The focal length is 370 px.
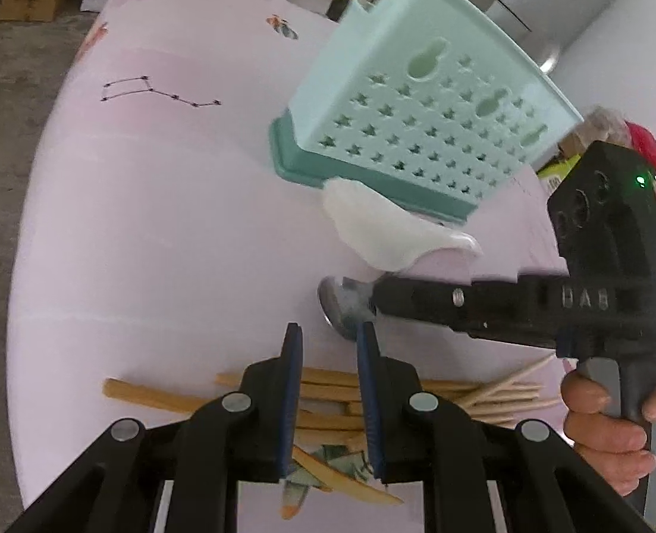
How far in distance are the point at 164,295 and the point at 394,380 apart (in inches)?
3.85

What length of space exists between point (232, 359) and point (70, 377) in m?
0.066

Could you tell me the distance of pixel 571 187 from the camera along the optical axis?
15.0 centimetres

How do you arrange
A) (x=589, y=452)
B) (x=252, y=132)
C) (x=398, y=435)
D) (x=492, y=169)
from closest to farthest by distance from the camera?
(x=398, y=435) → (x=589, y=452) → (x=252, y=132) → (x=492, y=169)

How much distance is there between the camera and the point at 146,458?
64mm

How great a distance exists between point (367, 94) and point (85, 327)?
169 millimetres

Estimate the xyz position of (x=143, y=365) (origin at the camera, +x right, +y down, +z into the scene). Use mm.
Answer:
(-68, 38, 120)

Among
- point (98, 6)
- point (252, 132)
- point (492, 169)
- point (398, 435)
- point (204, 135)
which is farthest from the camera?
point (98, 6)

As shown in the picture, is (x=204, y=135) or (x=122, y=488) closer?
(x=122, y=488)

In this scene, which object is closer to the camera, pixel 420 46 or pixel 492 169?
pixel 420 46

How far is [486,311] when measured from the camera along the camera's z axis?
0.136m

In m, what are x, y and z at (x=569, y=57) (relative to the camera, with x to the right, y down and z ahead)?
(1.395, -1.174, 1.504)

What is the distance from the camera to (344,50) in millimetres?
165

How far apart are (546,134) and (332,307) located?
0.648ft

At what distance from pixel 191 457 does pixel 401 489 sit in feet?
0.412

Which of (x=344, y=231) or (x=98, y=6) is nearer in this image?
(x=344, y=231)

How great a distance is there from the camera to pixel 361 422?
0.152 meters

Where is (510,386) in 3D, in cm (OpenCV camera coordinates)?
(12.7, 8.6, 22.3)

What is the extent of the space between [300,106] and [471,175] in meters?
0.134

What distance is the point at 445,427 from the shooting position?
7.0cm

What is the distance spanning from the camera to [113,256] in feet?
0.438

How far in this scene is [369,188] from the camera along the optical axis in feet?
0.760

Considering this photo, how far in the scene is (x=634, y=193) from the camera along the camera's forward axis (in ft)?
0.405
